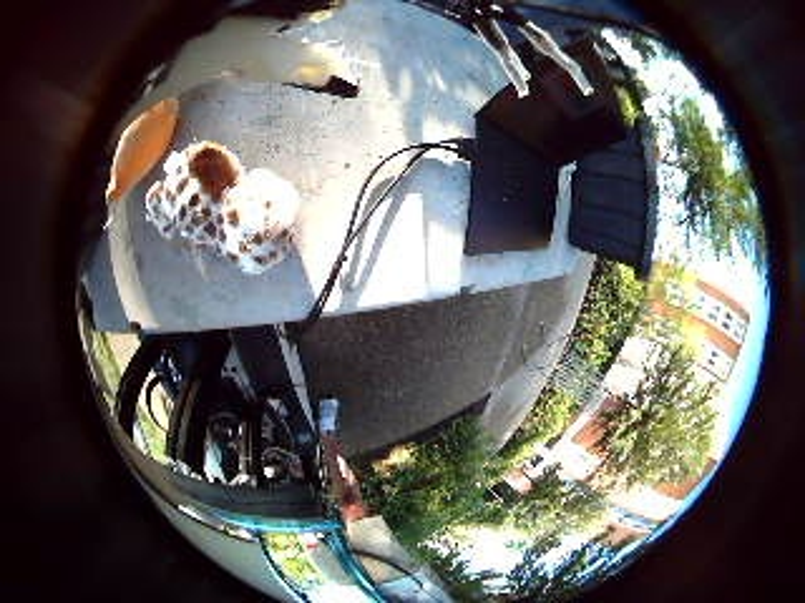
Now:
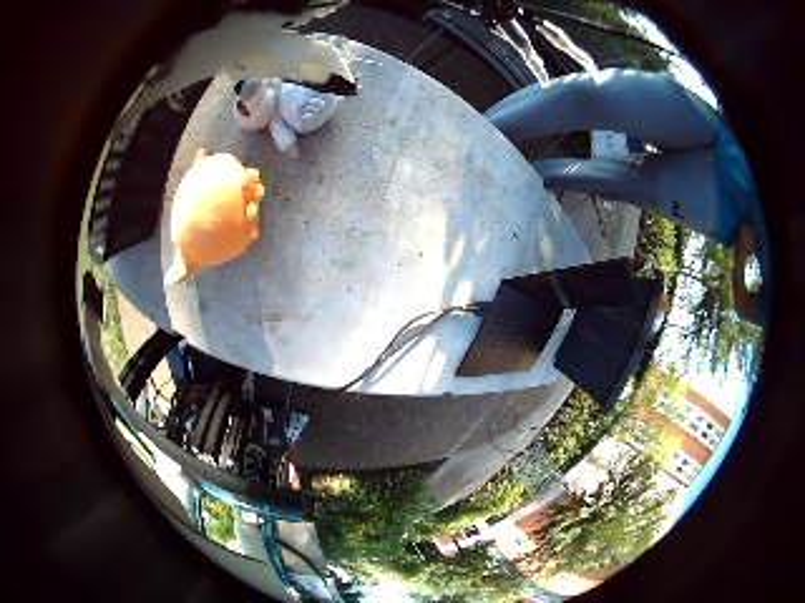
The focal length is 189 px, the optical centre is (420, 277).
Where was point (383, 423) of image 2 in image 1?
[415, 376]
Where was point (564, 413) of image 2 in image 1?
[585, 319]
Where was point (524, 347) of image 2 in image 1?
[533, 213]
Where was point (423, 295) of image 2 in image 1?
[380, 136]
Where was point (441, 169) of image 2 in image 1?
[359, 25]
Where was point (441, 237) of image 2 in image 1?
[380, 72]
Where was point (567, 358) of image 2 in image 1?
[581, 229]
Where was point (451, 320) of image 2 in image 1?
[429, 168]
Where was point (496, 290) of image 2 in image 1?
[474, 126]
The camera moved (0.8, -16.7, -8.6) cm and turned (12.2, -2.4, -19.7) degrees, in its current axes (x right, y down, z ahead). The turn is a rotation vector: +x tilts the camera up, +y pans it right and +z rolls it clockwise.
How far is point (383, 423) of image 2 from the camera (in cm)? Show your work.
Match in image 1: (415, 376)
Lens distortion: too large to triangulate
Depth ≈ 103.5 cm
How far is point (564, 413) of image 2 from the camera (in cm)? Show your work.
Match in image 1: (585, 319)
Lens distortion: too large to triangulate
Depth ≈ 241.7 cm
